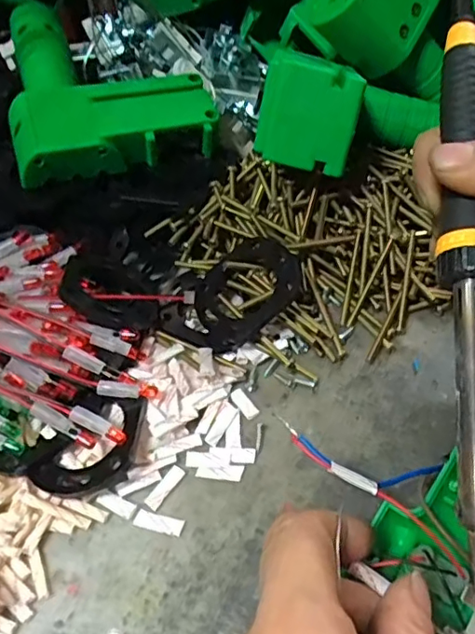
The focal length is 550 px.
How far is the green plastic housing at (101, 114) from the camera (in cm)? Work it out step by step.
Opposite edges: (8, 113), (218, 113)
Actual span ≈ 13.5 cm
Span in pixels = 218 − 8 = 210 px
Depth = focal length × actual span / span in pixels = 550 × 13.5 / 210 = 35.4 cm
